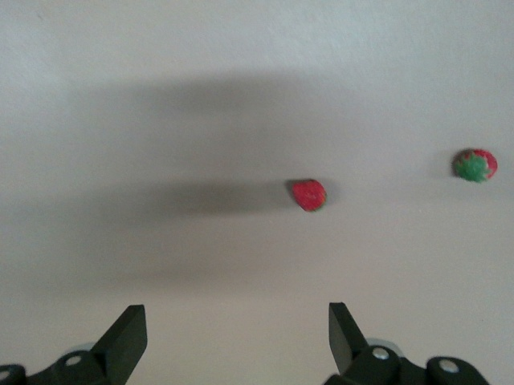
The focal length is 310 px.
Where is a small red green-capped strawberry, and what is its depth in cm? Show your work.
Pixel: (475, 164)
Edge pixels: (475, 149), (475, 181)
Apparent size = 181 - 149 = 32 px
True size: about 3.2 cm
Distance = focal length * true size / apparent size = 310 * 3.2 / 32 = 31.0 cm
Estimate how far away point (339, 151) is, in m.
0.317
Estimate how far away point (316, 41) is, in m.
0.278
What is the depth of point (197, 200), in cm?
34.8
